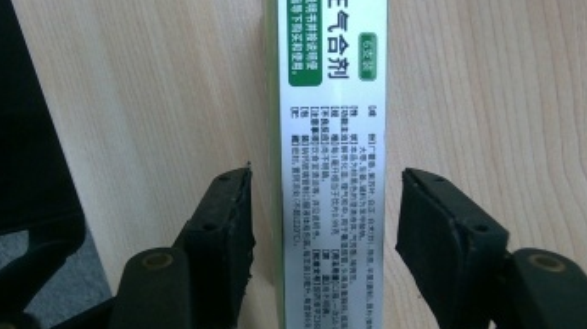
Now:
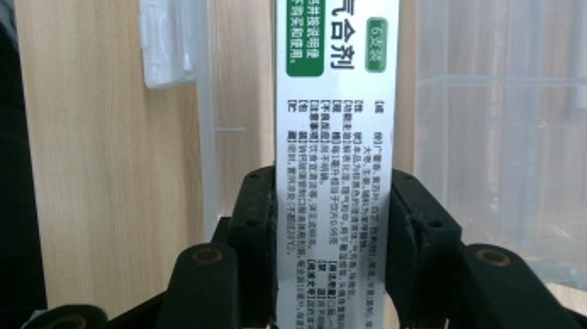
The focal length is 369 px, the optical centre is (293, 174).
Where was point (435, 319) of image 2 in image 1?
on the gripper
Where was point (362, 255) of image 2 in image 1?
moved
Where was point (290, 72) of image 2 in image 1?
moved
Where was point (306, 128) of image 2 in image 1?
moved
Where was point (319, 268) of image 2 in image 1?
moved
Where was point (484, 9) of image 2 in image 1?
out of view
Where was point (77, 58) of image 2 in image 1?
out of view
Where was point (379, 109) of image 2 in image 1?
moved
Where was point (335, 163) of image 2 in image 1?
moved
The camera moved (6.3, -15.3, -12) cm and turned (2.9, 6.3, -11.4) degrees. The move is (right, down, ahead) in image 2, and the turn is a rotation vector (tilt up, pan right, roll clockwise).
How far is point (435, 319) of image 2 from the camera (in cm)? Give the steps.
Same point in image 1: it moves with the camera, so can't triangulate
Depth ≈ 7.8 cm
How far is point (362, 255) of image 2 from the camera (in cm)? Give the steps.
Same point in image 1: it moved, so can't triangulate
Depth ≈ 9.4 cm
